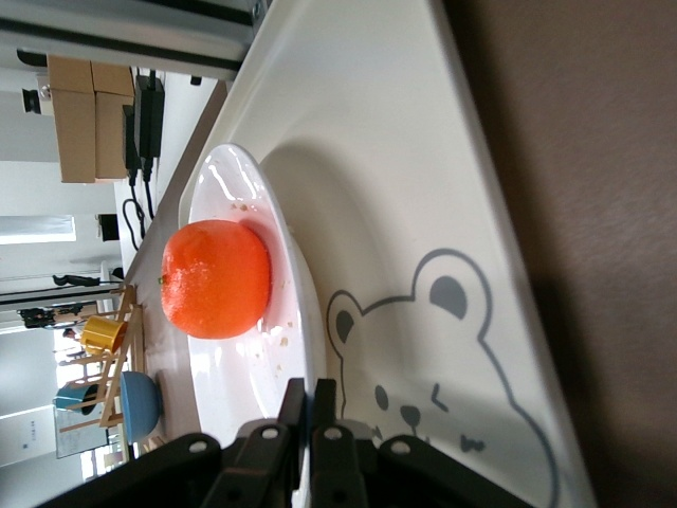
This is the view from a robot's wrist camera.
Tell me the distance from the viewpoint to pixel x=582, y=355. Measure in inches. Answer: about 4.2 inches
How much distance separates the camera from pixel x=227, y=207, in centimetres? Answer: about 25.9 centimetres
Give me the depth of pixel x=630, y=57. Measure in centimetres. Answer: about 9.3 centimetres
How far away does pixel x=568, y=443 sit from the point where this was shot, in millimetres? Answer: about 105 millimetres
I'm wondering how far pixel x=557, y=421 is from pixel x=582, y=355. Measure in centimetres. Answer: about 1.9 centimetres
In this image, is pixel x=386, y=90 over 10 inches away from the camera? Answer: nope
